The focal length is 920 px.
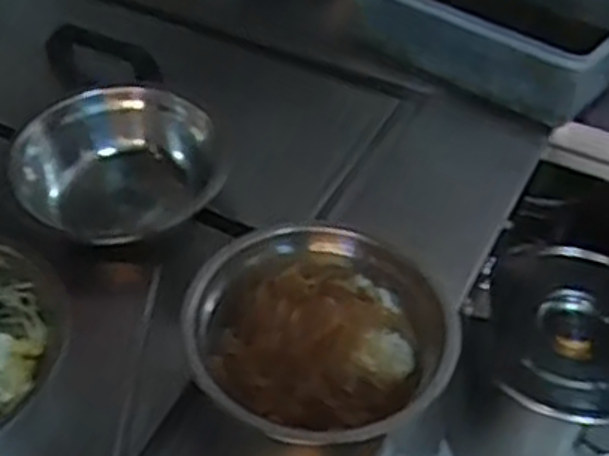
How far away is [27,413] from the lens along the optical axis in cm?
64.7

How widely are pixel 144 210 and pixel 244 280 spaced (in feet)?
0.59

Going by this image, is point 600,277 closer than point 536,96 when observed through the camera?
No

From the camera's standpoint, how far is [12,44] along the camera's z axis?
37.38 inches

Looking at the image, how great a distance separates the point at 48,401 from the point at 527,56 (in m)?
0.53

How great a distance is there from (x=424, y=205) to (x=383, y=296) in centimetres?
43.8

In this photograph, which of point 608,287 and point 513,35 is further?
point 608,287

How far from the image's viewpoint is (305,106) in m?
1.01

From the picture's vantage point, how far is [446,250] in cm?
122.2

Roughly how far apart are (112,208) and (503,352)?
26.70 inches

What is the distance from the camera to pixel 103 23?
0.99 metres

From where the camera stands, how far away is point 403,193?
1.14 m

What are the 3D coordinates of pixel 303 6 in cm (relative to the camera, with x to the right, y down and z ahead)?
(-0.2, -26.0, 107.3)

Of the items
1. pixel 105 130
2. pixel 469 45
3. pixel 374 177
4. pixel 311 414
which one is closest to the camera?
pixel 311 414

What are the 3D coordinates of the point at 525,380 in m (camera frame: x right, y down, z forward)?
(0.297, 0.205, 1.285)

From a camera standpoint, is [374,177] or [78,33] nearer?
[78,33]

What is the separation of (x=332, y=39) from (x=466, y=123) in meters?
0.20

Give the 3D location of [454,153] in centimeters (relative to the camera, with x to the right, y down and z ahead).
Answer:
(16.4, -8.3, 102.7)

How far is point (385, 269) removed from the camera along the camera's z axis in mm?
728

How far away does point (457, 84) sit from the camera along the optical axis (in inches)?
37.92

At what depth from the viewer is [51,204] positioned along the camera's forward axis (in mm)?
778

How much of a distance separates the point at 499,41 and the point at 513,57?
0.079 ft

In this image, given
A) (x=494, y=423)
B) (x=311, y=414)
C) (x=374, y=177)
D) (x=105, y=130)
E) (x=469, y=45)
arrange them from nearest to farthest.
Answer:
(x=311, y=414)
(x=105, y=130)
(x=469, y=45)
(x=374, y=177)
(x=494, y=423)
